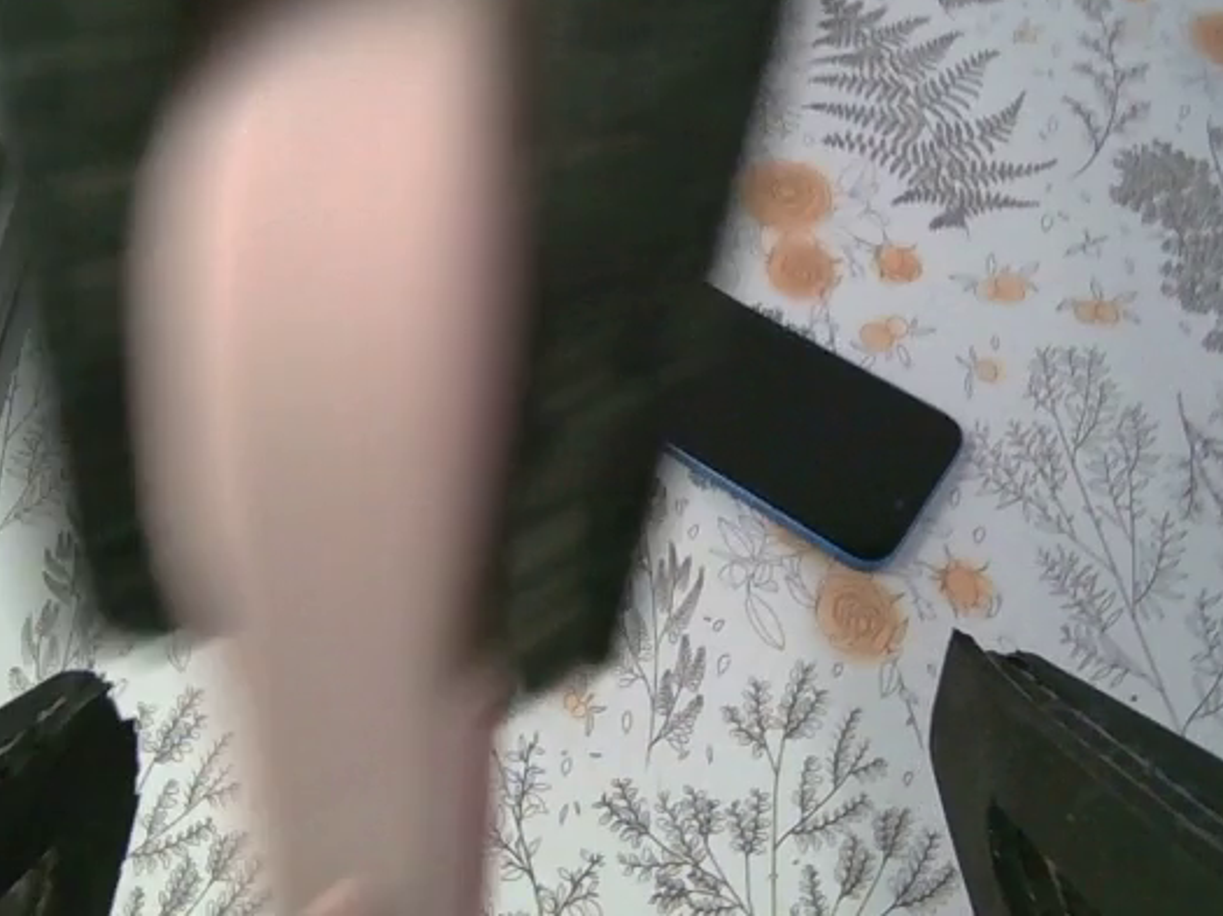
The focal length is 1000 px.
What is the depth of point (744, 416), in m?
0.369
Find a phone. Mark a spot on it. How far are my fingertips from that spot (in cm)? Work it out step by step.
Where the fingertips would meet: pixel (551, 721), depth: about 9.5 cm
Phone: pixel (825, 444), depth: about 36.0 cm
Ahead = object depth - fingertip depth = 36.0 - 9.5 = 26.5 cm
Right of the fingertips: about 10.4 cm
Down from the fingertips: about -0.6 cm
Total distance = sqrt(ahead^2 + right^2 + down^2) = sqrt(26.5^2 + 10.4^2 + (-0.6)^2) = 28.5 cm
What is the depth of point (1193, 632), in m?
0.324
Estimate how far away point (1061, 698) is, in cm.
8.0
